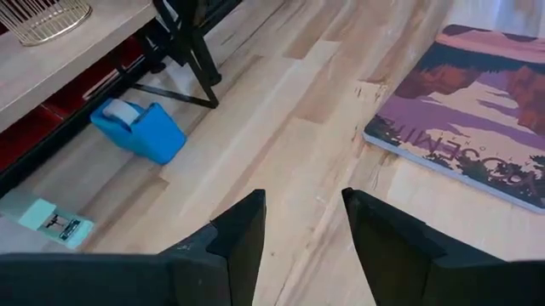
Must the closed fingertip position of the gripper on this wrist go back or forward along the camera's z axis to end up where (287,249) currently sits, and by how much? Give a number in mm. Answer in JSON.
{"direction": "forward", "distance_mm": 130}

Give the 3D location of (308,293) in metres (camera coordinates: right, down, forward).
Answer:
(0.026, 0.108, 0.214)

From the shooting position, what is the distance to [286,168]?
292 millimetres

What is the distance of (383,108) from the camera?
0.302m

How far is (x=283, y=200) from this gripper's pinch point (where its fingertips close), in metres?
0.162

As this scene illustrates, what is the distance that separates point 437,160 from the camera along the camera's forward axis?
0.826ft

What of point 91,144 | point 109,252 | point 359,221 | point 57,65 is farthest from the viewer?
point 91,144

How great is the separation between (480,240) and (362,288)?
9.8 cm

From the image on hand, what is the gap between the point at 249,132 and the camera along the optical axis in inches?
13.34

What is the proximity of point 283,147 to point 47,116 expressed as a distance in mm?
383

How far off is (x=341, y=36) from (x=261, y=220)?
393mm

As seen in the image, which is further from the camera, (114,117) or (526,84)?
(114,117)

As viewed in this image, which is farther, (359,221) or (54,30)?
(54,30)

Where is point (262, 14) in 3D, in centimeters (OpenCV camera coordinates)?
(-2.4, -27.1, 52.4)

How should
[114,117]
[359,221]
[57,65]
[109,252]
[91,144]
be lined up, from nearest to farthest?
[359,221], [57,65], [109,252], [114,117], [91,144]

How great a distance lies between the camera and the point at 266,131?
13.12 inches

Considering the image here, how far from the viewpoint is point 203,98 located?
405 millimetres

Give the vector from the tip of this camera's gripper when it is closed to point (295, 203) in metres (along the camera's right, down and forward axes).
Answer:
(0.009, 0.027, 0.155)

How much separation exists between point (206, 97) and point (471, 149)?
1.081 ft

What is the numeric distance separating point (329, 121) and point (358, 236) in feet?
0.789

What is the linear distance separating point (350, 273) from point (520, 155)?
7.12 inches

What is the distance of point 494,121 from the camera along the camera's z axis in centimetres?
26.5

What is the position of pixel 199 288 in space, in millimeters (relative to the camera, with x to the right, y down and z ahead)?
(-13, 22, 46)

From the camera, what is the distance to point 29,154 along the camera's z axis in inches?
15.77

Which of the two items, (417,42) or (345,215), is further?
(417,42)

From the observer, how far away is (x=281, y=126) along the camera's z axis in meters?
0.332

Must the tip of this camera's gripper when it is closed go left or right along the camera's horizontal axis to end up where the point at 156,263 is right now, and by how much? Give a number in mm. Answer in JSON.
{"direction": "left", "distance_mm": 25}
